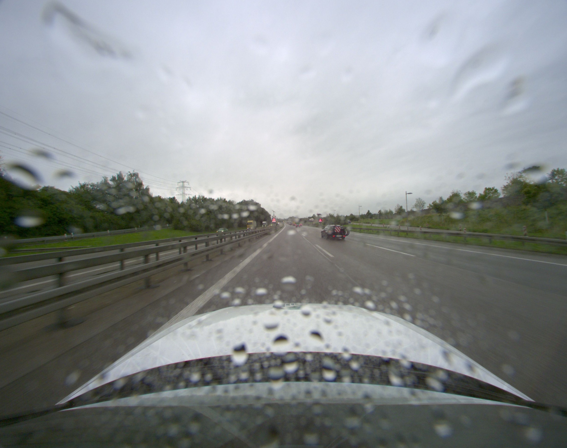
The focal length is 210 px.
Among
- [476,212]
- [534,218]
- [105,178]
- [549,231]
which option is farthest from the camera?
[105,178]

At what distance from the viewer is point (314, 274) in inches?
255

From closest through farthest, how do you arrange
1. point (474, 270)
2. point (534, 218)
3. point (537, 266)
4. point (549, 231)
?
point (474, 270)
point (537, 266)
point (549, 231)
point (534, 218)

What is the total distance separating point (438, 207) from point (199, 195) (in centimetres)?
7309

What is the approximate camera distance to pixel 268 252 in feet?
39.1

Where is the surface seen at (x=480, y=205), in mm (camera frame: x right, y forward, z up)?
(36393, 40072, 3168)

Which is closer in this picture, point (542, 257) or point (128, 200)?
point (542, 257)

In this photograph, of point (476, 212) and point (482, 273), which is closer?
point (482, 273)

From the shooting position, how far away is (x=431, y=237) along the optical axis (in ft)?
64.1

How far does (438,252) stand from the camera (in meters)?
10.7

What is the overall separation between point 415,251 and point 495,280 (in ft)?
20.3

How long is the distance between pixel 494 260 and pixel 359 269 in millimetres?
5995

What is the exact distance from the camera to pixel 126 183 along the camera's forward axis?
198 feet

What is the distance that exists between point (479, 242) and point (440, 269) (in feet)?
37.1

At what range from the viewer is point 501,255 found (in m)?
9.54

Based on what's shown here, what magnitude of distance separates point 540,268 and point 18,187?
62.7 meters

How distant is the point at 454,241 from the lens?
643 inches

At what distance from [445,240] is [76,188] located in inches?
3093

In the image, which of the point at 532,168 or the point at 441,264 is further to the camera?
the point at 532,168

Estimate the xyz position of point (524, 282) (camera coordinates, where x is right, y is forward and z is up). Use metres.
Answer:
(5.88, 5.26, -1.47)

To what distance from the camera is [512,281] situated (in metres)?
5.34

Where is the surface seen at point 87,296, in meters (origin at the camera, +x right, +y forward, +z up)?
(-3.27, 3.47, -1.18)

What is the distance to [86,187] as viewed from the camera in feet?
180
